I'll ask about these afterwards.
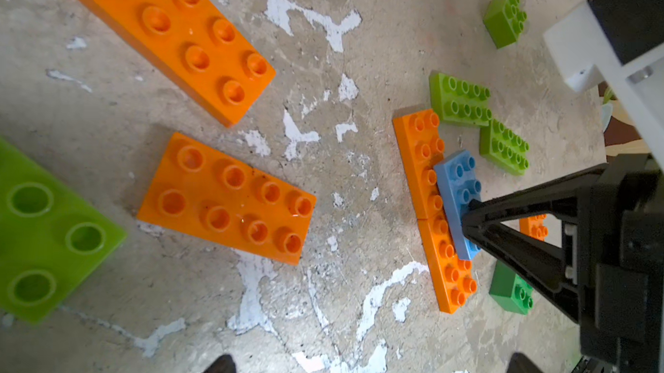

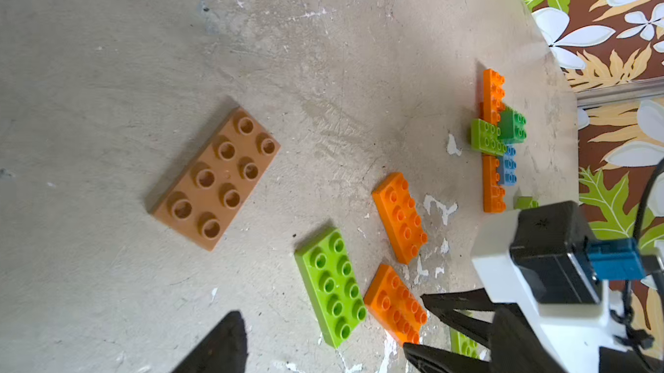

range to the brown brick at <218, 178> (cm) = 16.3
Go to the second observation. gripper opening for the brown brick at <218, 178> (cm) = 3.1
